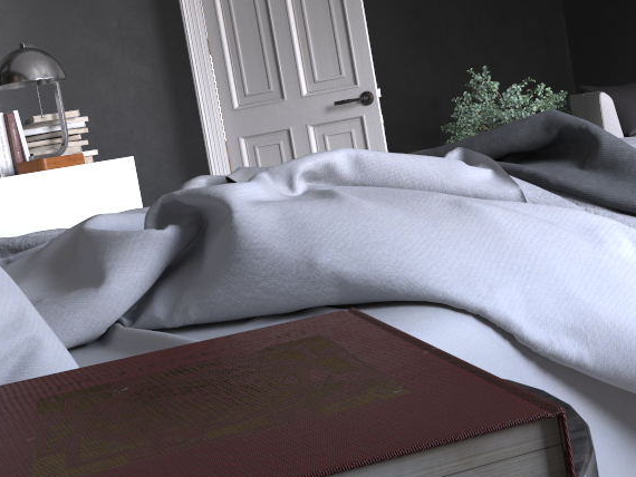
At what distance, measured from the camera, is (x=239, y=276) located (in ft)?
4.86

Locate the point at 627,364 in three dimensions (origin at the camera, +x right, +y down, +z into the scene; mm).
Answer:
(484, 198, 1540)

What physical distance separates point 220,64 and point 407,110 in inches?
69.6

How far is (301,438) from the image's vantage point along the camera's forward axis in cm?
47

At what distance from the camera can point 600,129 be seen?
6.43 feet

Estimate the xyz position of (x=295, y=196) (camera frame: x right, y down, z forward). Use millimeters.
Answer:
(-40, -73, 1720)

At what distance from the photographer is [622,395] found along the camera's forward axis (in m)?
1.69

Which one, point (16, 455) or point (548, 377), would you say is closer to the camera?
point (16, 455)

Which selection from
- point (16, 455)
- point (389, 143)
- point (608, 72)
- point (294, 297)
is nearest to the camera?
point (16, 455)

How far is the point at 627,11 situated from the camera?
825 centimetres

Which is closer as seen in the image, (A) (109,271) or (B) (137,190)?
(A) (109,271)

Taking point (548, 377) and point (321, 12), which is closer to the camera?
point (548, 377)

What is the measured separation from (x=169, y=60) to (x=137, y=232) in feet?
14.3

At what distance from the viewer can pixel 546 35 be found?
27.8 ft

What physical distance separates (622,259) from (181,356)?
1095 mm

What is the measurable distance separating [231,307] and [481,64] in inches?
262

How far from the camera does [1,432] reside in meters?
0.58

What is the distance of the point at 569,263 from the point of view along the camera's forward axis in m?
1.57

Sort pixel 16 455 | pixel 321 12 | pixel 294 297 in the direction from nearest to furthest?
pixel 16 455 → pixel 294 297 → pixel 321 12

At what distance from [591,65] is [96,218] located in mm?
7545

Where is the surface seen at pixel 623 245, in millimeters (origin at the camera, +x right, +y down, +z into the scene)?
(515, 12, 1656)

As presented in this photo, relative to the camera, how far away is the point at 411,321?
1396 millimetres

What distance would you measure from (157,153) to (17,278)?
13.3 feet
